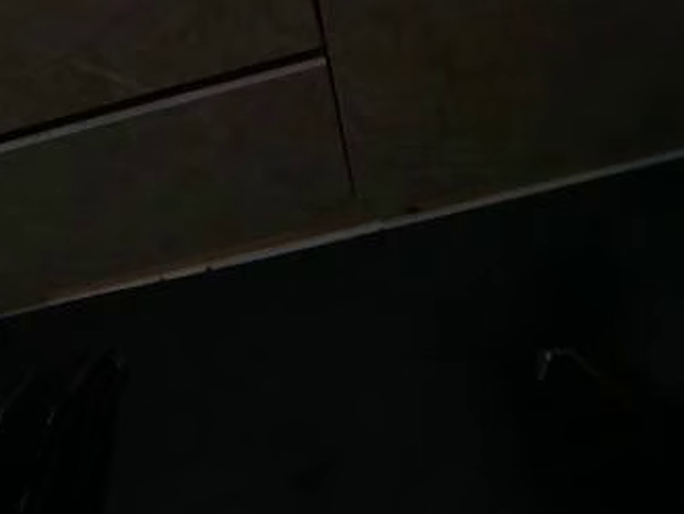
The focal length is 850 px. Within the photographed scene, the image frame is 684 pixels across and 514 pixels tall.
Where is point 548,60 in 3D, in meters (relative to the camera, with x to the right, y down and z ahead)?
(0.115, -0.111, 0.484)

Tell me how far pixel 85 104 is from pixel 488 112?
0.249 metres

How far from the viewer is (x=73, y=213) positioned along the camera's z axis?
21.38 inches

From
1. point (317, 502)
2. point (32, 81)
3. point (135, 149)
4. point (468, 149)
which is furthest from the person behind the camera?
point (317, 502)

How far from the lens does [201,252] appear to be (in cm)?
68.4

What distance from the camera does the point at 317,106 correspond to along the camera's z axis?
1.552 ft

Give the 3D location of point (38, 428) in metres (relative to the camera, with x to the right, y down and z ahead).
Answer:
(-0.030, 0.017, 0.080)

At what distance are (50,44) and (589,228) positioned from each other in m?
0.508

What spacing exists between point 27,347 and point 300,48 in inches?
18.69

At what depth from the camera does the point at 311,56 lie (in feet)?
1.404

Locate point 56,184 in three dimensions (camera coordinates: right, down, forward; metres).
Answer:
(-0.173, -0.044, 0.496)

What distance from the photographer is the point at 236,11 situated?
0.374 m

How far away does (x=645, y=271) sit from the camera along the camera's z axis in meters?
0.722

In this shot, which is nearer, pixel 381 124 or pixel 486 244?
pixel 381 124

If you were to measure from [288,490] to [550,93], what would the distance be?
0.388 metres

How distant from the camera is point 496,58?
1.532 ft

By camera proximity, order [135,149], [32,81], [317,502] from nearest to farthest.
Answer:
[32,81]
[135,149]
[317,502]

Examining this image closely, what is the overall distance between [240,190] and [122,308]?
24.8cm

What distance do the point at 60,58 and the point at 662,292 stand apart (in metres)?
0.534

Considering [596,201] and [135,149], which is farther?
[596,201]

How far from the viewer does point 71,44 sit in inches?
14.53

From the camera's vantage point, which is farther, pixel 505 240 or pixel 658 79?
pixel 505 240

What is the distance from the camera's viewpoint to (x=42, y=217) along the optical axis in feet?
1.766
